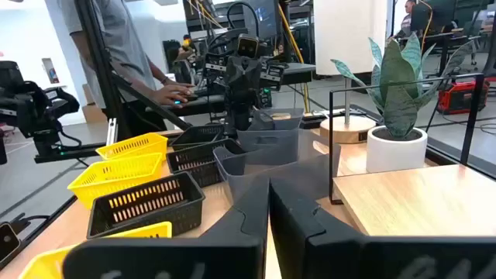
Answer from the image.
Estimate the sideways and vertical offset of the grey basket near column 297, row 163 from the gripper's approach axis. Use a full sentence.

The alignment correction needed for the grey basket near column 297, row 163 in the end effector's frame is 6.6 cm to the right and 11.0 cm down.

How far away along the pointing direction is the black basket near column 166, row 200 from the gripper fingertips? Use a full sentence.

The gripper's remaining advance to be level with the black basket near column 166, row 200 is 28.3 cm.

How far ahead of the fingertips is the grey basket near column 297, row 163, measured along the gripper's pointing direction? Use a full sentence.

Along the tool axis, the grey basket near column 297, row 163 sits beyond the tool tip by 24.7 cm.

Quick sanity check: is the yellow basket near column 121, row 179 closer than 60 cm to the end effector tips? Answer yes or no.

Yes.

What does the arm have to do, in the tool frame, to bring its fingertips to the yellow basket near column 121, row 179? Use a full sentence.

In the end effector's own frame, reaching the yellow basket near column 121, row 179 takes a move of 23.7 cm to the left, 16.8 cm down and 30.4 cm forward.

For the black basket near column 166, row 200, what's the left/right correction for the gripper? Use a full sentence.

Lining my fingers up with the black basket near column 166, row 200 takes a sideways move of 15.2 cm to the left.

